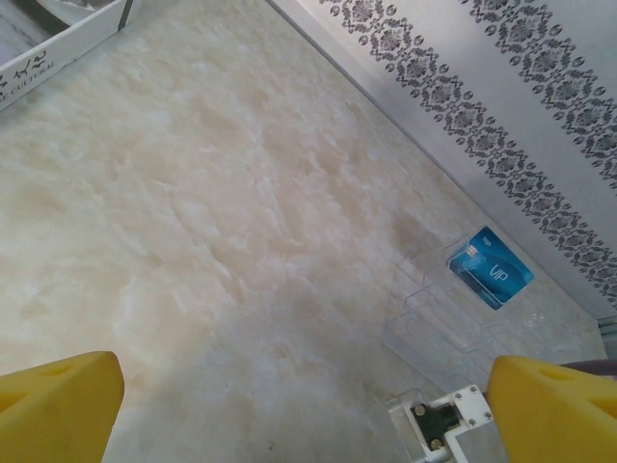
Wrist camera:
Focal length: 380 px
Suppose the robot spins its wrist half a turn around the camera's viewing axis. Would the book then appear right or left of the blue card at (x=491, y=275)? Right.
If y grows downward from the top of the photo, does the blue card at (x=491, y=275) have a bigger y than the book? Yes.
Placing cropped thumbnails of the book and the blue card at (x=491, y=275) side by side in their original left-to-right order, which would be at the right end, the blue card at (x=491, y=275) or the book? The blue card.
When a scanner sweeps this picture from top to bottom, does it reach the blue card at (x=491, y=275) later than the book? Yes.
